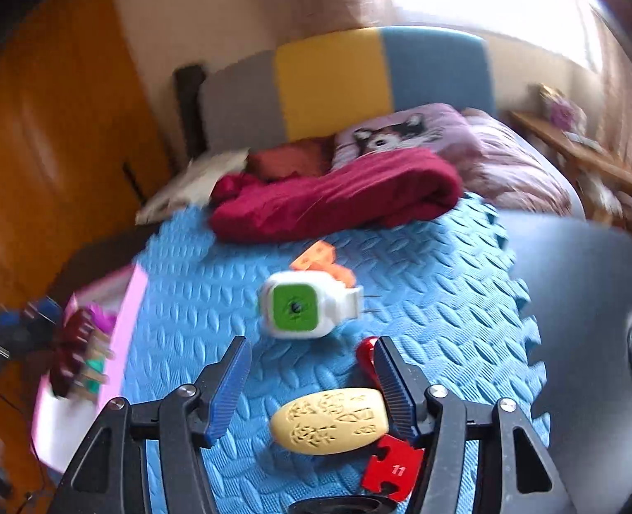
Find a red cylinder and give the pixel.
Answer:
(367,354)

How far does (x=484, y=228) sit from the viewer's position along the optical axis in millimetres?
264

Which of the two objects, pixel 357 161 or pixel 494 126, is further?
pixel 494 126

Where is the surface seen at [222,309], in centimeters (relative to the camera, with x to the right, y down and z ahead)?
(-9.9, 5.5, 25.2)

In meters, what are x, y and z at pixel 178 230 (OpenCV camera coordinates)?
(-0.253, -0.052, 0.419)

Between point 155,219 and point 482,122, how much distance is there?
3.063ft

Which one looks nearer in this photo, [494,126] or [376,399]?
[376,399]

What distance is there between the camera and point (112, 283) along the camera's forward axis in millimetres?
308

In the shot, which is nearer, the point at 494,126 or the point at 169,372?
the point at 169,372

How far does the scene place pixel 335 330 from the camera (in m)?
0.210

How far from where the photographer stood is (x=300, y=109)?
31.15 inches

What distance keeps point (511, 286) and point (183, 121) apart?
4.369ft

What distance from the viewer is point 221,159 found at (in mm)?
748

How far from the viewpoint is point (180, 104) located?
93.4cm

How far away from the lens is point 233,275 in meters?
0.288

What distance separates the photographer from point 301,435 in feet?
0.412

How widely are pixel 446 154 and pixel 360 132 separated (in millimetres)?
323

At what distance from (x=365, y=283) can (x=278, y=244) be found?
126 mm
